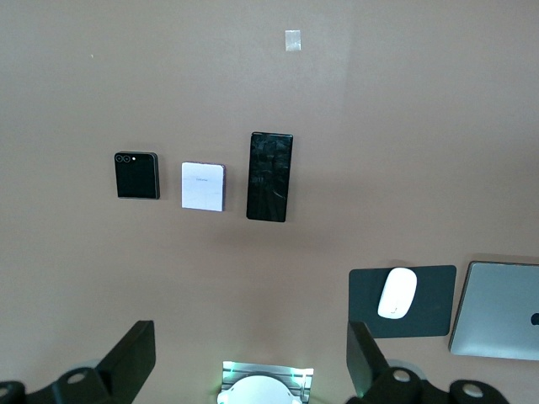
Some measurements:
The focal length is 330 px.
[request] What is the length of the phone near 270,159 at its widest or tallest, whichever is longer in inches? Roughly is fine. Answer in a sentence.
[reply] I'd put the phone near 270,159 at 6 inches.
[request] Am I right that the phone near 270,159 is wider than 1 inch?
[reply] yes
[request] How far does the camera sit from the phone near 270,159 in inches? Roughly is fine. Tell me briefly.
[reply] Close to 22 inches.
